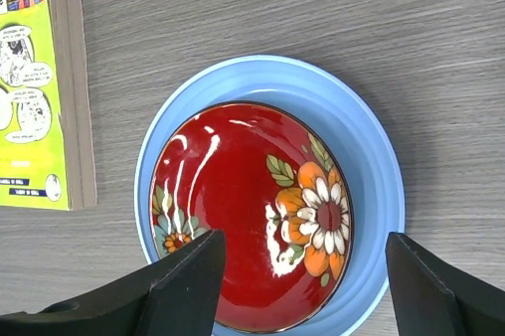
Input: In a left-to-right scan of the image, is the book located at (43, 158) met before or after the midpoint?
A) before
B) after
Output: A)
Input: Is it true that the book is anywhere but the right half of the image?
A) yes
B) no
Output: A)
